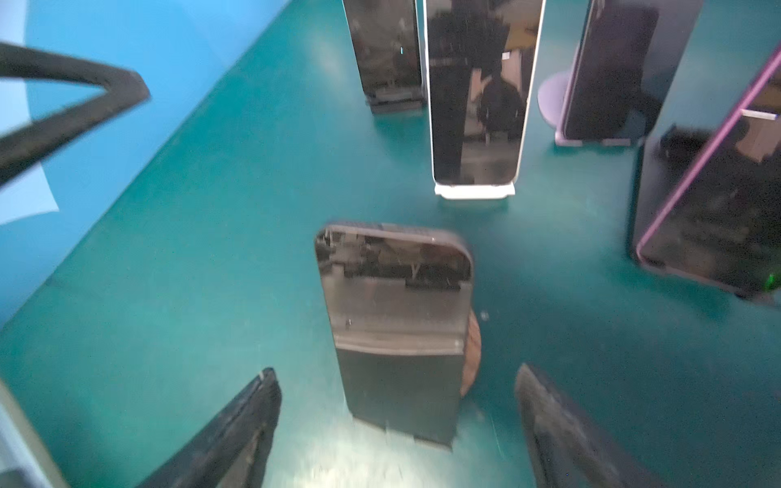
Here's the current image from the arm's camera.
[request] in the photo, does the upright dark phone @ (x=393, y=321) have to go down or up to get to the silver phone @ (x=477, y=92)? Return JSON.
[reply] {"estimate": "up"}
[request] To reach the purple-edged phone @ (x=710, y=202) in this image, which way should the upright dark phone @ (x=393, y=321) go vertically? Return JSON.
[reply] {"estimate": "up"}
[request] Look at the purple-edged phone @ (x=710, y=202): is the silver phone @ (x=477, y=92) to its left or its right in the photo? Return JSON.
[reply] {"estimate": "left"}
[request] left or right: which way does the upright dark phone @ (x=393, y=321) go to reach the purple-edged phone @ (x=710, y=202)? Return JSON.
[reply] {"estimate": "right"}
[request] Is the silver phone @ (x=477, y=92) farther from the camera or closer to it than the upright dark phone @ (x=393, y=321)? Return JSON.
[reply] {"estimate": "farther"}
